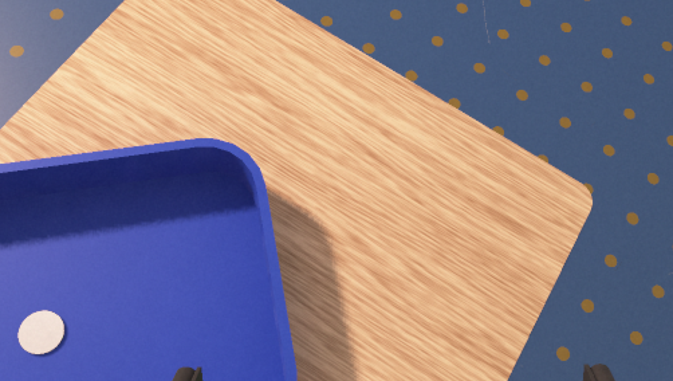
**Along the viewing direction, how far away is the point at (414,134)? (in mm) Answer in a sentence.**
The camera depth at the point at (414,134) is 510 millimetres.

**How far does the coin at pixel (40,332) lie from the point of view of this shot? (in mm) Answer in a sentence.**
Along the camera's viewing axis, the coin at pixel (40,332) is 438 millimetres out.

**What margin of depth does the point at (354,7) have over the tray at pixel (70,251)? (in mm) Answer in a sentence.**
The extra depth of the point at (354,7) over the tray at pixel (70,251) is 85 millimetres.

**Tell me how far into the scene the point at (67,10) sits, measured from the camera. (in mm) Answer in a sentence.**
The camera sees the point at (67,10) at a depth of 520 millimetres.

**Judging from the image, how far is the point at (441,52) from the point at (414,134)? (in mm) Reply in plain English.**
Straight-line distance, the point at (441,52) to the point at (414,134): 73 millimetres.

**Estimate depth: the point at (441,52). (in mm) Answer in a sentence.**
The camera sees the point at (441,52) at a depth of 536 millimetres.

